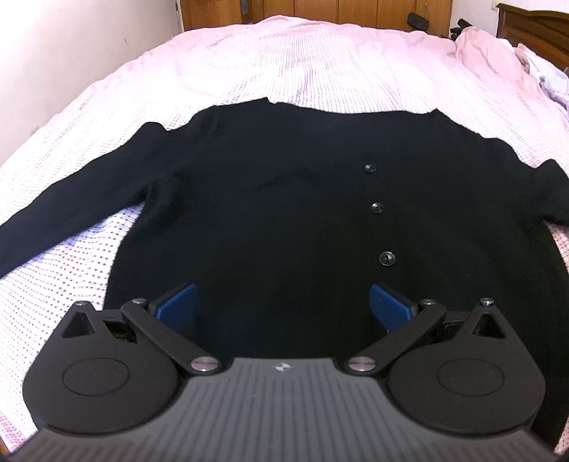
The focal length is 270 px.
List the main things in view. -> Black garment, bed, pink and white bedspread, wooden headboard, gripper, pale walls
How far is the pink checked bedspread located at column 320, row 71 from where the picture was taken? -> Around 47.8 cm.
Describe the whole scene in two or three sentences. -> A black long-sleeved garment with round buttons lies spread out on a bed with a pink and white textured cover. A dark gripper with two rounded arms and blue inner pads reaches in from the bottom of the view. A wooden headboard and pale walls are at the back.
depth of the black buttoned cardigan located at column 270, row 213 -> The camera is 22.1 cm from the black buttoned cardigan located at column 270, row 213.
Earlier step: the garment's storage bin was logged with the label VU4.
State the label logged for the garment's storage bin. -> VU4
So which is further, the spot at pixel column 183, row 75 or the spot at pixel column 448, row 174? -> The spot at pixel column 183, row 75 lies farther out.
